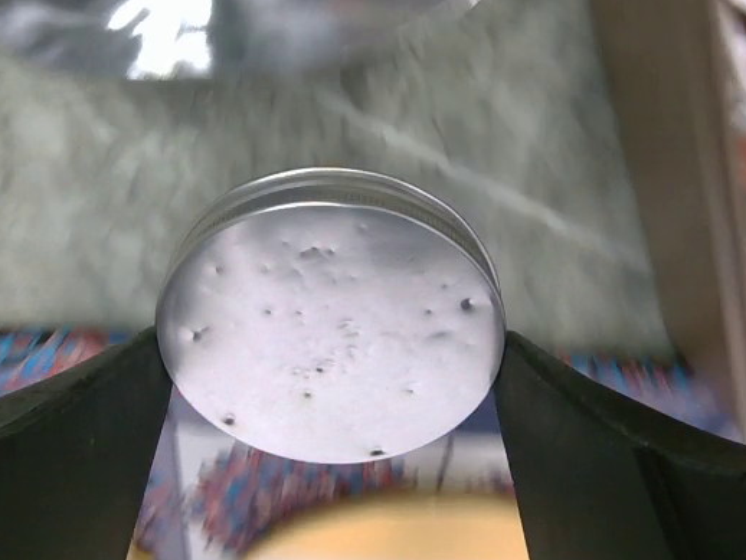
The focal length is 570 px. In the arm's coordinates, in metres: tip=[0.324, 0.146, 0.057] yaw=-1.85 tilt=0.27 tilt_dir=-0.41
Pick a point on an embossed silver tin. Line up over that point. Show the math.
Embossed silver tin: at (331, 328)
Going straight down, the gripper lands at: (330, 342)
Gap right in the picture ≈ 0.001 m
Gap up in the picture ≈ 0.012 m
Picture right, in the arm's axes = (cos(yaw), sin(yaw)) = (cos(-1.85), sin(-1.85)) = (-0.276, -0.961)
Picture up, in the arm's axes = (-sin(yaw), cos(yaw)) = (0.961, -0.276)
Move = gap right · picture right + gap up · picture up = 0.001 · (-0.276, -0.961) + 0.012 · (0.961, -0.276) = (0.011, -0.004) m
New position = tip + move = (0.324, 0.146) + (0.011, -0.004) = (0.335, 0.142) m
Distance to move = √(0.011² + (-0.004)²) = 0.012 m
Lined up to begin with (within 0.02 m)? 0.012 < 0.02, so yes
